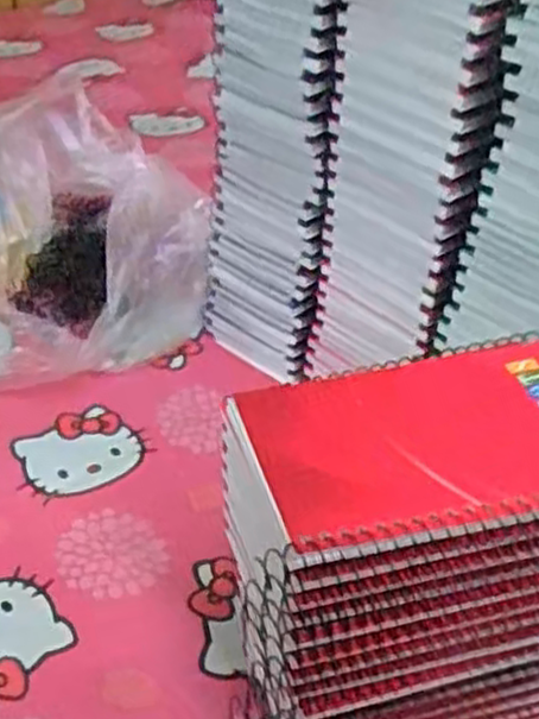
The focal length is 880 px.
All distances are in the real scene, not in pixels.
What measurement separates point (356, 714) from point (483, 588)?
0.08 metres

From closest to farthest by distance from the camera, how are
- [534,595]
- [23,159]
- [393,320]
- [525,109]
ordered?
1. [534,595]
2. [525,109]
3. [393,320]
4. [23,159]

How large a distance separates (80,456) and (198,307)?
0.17 metres

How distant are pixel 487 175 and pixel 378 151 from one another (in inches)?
2.59

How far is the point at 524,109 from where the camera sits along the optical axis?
42.8 cm

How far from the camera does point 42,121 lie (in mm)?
779

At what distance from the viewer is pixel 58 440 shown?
0.58 meters

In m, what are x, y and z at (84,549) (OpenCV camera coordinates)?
(-0.110, 0.113, 0.506)

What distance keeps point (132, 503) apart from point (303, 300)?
0.580 feet

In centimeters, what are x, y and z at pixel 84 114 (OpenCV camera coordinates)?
(-16.3, -21.2, 78.3)

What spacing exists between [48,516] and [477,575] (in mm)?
295

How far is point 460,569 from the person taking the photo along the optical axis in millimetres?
313

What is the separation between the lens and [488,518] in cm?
29.9

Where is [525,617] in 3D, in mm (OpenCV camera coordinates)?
(101, 102, 347)

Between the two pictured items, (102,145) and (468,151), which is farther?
(102,145)

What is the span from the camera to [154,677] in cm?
43.8

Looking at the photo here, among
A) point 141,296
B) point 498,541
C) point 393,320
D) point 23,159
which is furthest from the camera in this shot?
point 23,159

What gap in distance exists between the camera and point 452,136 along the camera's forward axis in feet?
1.49

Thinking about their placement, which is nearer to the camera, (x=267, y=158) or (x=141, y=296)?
(x=267, y=158)

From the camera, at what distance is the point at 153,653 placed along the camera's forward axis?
45.1 cm

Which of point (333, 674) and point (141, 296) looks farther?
point (141, 296)

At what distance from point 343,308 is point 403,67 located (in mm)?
162

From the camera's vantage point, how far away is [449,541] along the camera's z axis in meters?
0.30
